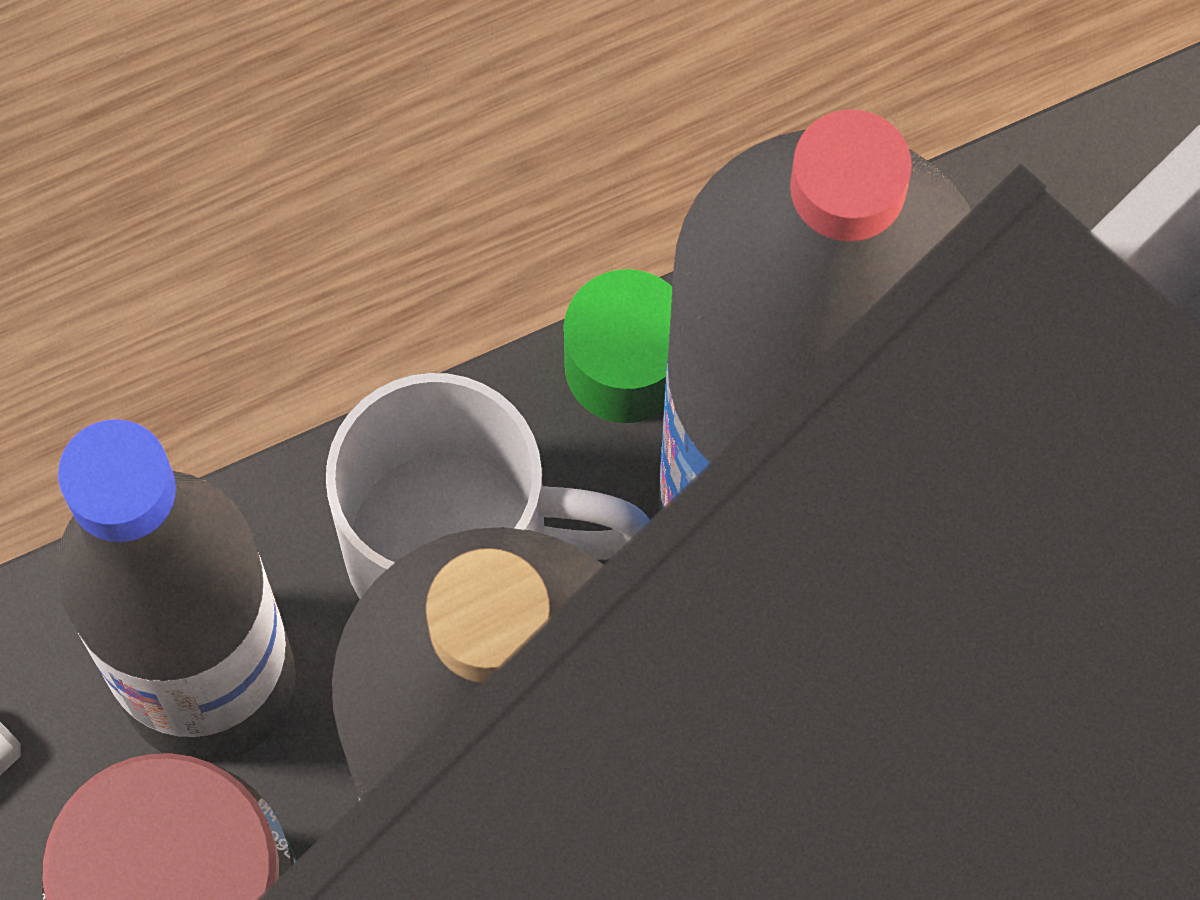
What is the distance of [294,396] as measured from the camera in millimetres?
2142

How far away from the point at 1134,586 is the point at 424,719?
13.69 inches

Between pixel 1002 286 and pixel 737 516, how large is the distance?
0.059 m

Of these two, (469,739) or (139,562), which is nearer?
(469,739)

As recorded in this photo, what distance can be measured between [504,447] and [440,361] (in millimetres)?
1044

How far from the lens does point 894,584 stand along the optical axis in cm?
52.4

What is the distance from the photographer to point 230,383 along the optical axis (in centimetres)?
214.5

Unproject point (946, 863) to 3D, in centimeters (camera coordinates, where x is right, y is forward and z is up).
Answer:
(5.3, 51.1, -6.4)

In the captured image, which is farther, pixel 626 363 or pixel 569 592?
pixel 626 363

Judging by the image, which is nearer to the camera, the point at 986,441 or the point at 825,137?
the point at 986,441

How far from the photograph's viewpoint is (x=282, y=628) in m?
1.079

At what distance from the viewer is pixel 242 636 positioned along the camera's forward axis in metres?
1.004

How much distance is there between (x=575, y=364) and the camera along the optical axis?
112.0cm

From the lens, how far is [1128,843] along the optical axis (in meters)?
0.512

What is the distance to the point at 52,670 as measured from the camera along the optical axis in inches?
44.22

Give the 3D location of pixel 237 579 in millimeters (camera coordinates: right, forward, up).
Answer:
(-107, 980, -38)

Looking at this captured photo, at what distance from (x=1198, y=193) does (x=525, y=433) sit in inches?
19.66
